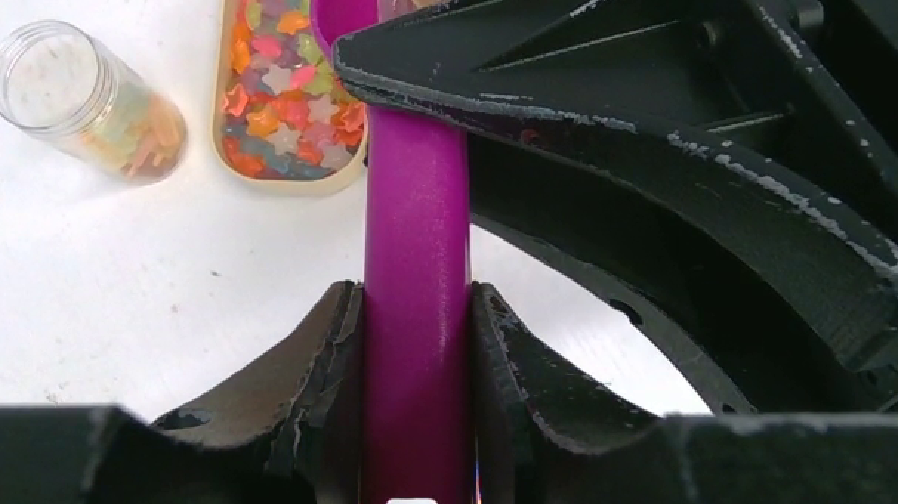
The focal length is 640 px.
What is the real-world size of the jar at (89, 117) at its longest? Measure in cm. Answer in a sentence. Along its longest axis, the jar at (89, 117) measures 12.7 centimeters.
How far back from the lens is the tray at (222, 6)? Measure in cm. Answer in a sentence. Judging by eye, the tray at (222, 6) is 42.2 centimeters from the camera.
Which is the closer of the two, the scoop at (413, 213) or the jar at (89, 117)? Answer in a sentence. Between the scoop at (413, 213) and the jar at (89, 117), the lens is nearest to the scoop.
